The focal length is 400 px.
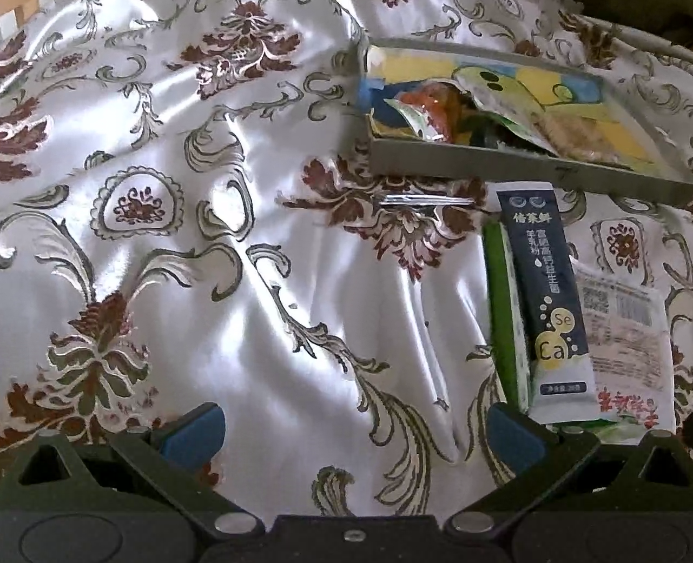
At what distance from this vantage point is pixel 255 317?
0.196 meters

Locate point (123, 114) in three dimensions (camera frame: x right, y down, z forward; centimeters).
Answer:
(-19.5, -14.9, 29.5)

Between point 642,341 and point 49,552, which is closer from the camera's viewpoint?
point 49,552

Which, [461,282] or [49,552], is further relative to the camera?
[461,282]

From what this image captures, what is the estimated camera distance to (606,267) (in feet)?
0.844

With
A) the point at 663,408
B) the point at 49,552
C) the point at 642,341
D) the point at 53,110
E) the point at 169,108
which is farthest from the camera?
the point at 169,108

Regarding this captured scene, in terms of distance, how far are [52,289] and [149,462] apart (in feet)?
0.524

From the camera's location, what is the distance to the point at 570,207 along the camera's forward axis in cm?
31.5

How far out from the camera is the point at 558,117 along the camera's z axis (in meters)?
0.370

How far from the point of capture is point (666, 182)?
300mm

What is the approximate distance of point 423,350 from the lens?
21.6 cm

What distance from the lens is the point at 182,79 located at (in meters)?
0.346

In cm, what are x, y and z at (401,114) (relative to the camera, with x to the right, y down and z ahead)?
(4.1, -12.8, 28.8)

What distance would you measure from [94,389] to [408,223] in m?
0.213

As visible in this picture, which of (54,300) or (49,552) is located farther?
(54,300)

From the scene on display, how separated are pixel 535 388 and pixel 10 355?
11.66 inches

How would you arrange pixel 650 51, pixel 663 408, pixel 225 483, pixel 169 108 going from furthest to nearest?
pixel 650 51
pixel 169 108
pixel 663 408
pixel 225 483

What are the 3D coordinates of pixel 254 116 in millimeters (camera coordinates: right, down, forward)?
(-83, -150, 338)

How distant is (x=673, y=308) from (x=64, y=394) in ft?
1.348

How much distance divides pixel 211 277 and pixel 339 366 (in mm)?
82

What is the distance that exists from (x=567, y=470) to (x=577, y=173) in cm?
31.6

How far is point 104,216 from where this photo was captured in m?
0.225

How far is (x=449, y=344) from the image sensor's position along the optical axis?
21.9 centimetres
